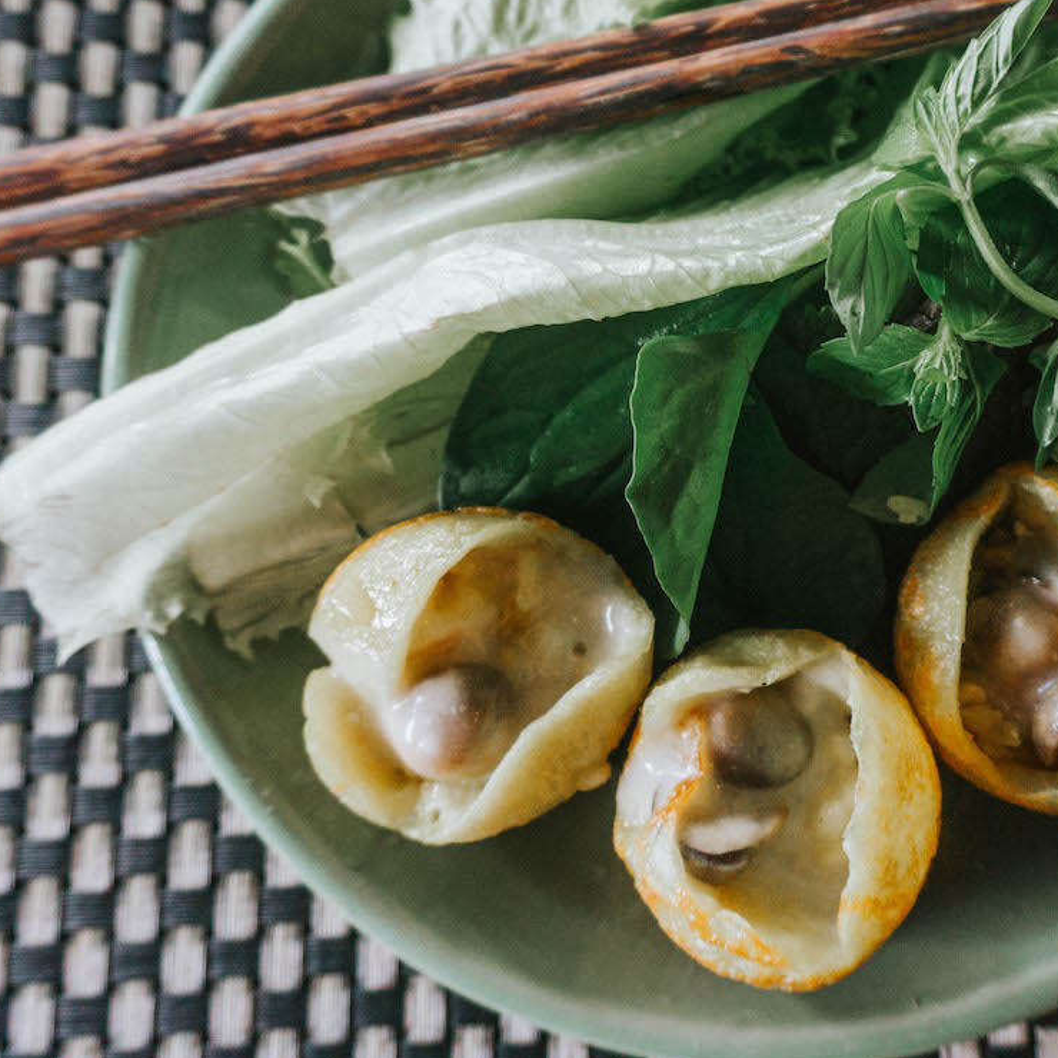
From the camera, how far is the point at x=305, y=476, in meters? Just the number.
0.235
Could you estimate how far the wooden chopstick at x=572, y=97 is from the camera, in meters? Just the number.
0.227
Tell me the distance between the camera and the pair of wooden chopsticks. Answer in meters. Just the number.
0.230
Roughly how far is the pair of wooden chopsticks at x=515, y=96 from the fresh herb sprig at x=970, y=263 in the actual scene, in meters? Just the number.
0.063
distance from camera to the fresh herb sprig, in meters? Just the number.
0.212
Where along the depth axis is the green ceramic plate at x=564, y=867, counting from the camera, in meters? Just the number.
0.237
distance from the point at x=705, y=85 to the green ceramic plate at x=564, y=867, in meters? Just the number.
0.103
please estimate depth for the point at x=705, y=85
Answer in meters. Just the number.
0.227
